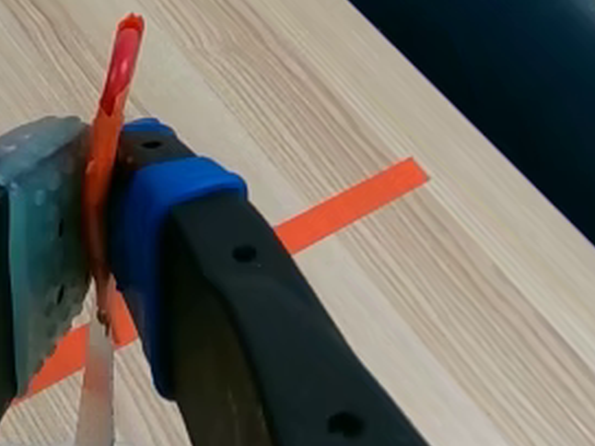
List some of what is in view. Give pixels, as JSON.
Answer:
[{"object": "clip", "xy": [121, 84]}]

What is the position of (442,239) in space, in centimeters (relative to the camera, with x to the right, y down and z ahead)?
(8.5, 0.9, 53.0)

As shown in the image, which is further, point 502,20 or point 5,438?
point 502,20

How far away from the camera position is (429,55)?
63.4 cm

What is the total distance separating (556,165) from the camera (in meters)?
0.597

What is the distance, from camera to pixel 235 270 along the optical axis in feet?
0.289

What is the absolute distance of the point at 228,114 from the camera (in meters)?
0.535

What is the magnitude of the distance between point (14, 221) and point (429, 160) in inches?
18.87

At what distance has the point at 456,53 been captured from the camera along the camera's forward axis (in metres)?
0.625

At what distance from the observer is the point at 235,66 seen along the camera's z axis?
559 millimetres

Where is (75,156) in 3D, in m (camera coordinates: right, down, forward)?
(-0.031, -0.009, 0.117)

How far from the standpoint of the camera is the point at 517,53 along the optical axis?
0.606 m

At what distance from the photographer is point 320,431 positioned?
6.8cm

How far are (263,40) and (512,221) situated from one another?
0.199 meters

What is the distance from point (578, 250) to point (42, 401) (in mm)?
338

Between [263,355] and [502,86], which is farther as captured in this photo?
[502,86]
